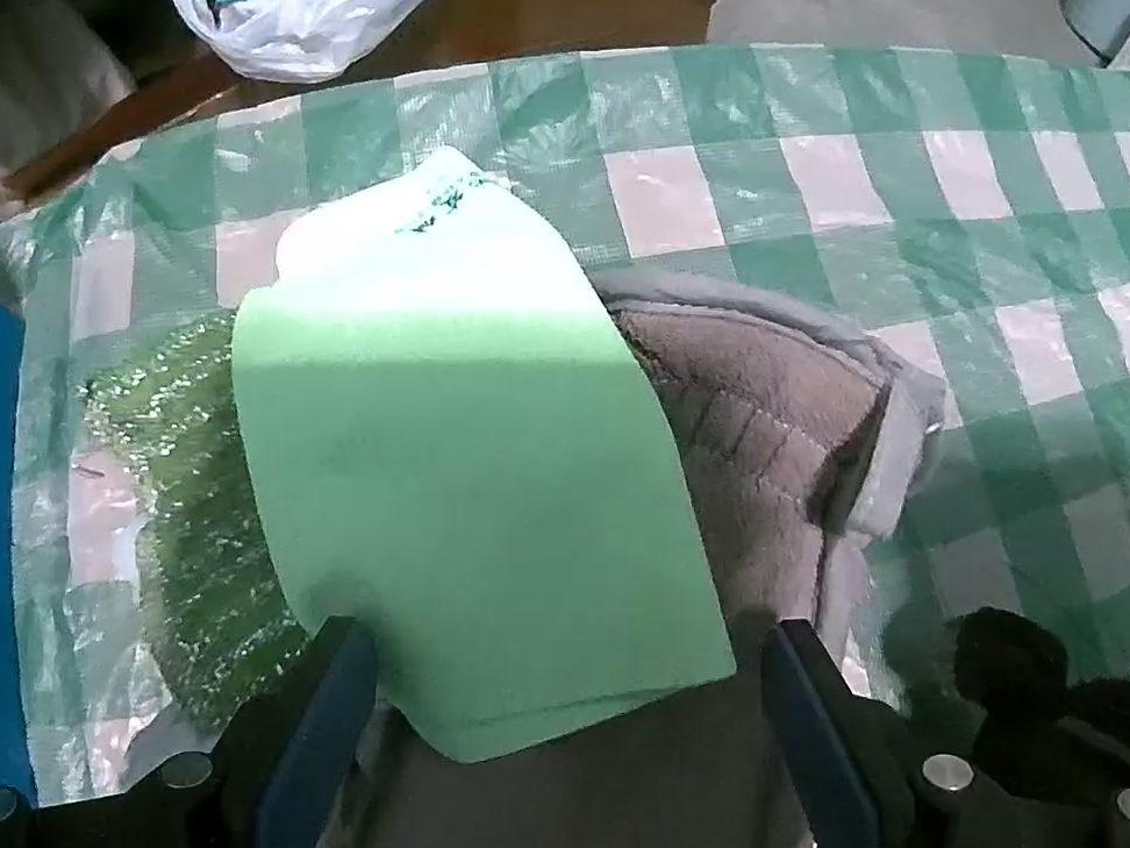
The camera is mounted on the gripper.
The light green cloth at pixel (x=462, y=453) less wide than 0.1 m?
Yes
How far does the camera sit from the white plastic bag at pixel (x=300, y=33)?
0.318 m
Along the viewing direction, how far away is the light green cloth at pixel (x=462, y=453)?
0.115 m
